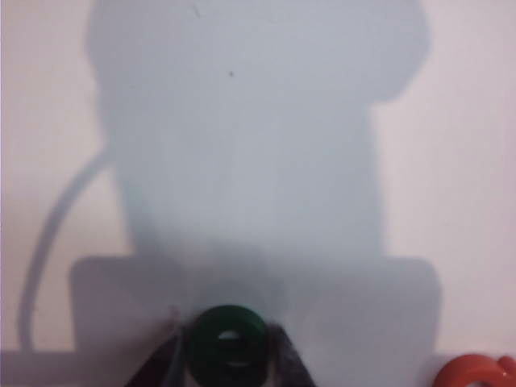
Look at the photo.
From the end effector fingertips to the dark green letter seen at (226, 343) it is 0.002 m.
